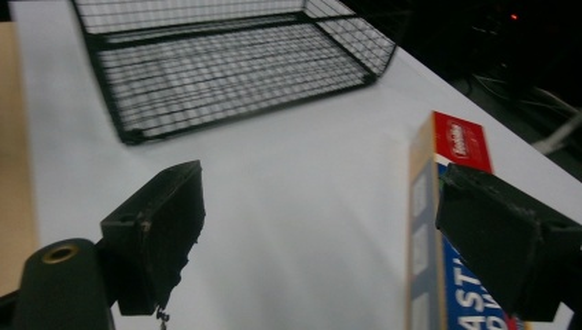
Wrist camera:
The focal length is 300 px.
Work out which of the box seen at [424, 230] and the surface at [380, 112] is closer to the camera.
the box seen at [424, 230]
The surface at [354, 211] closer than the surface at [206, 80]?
yes
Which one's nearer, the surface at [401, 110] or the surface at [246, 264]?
the surface at [246, 264]
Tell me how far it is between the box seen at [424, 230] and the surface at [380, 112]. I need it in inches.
around 7.1 inches
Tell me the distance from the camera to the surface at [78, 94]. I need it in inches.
around 12.0 inches
